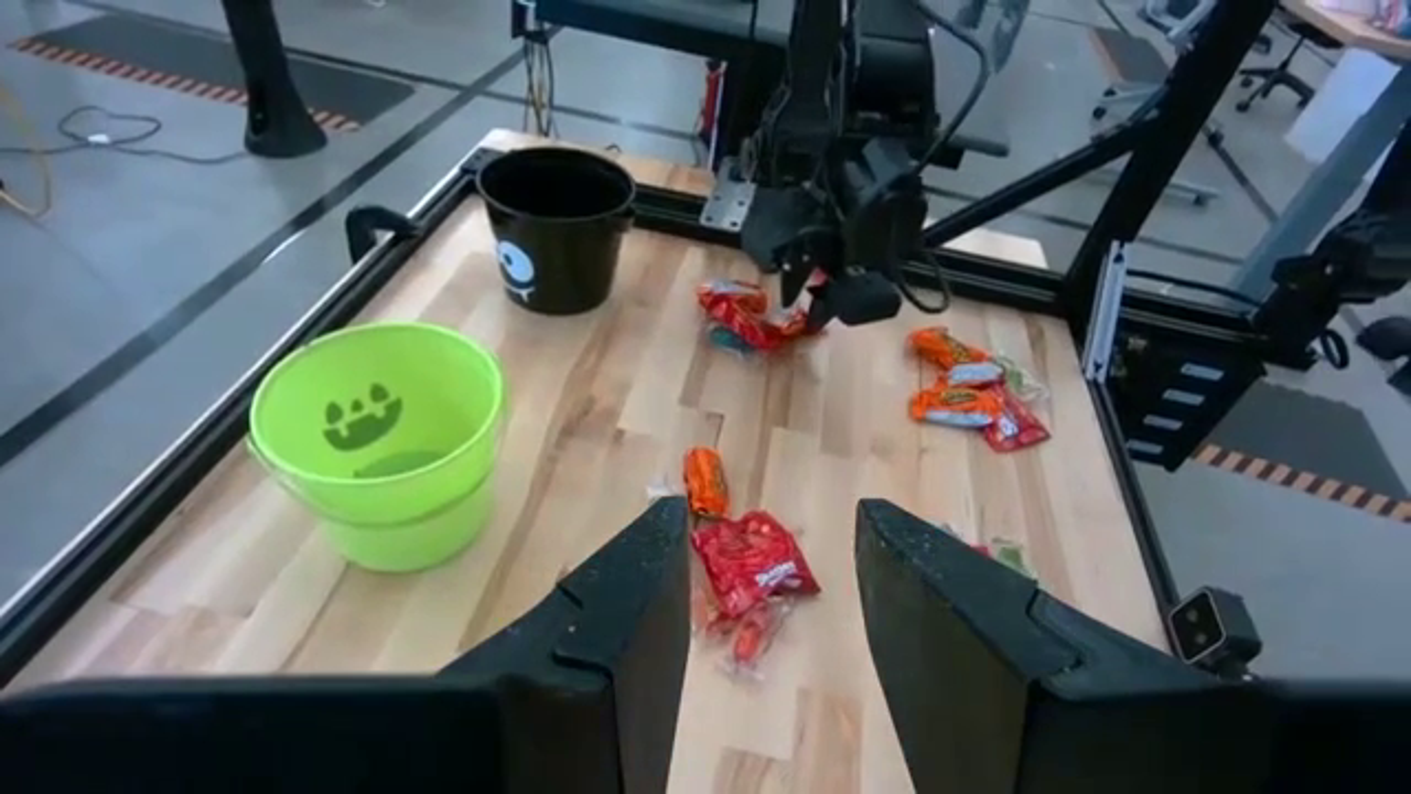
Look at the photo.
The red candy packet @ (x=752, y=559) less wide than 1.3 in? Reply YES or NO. NO
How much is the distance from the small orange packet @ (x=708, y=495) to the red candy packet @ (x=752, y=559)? 6.5 cm
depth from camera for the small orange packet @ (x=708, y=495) 54.9 cm
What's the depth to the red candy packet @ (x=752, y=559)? 50.9 cm
